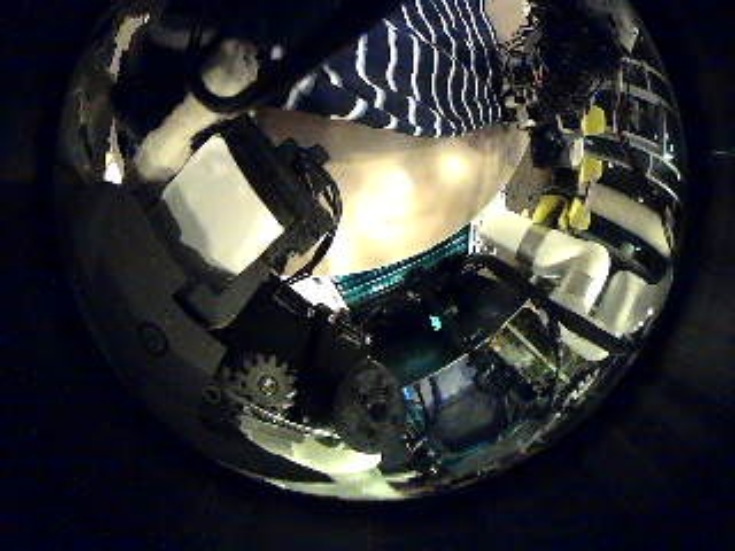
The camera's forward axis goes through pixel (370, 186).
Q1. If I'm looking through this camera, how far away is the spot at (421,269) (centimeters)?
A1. 35.3 centimeters

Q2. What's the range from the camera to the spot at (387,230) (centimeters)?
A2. 22.3 centimeters

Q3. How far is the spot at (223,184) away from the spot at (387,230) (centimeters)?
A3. 20.1 centimeters

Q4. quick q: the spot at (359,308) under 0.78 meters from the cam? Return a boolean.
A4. true

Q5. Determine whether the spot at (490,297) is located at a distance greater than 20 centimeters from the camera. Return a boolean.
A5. true

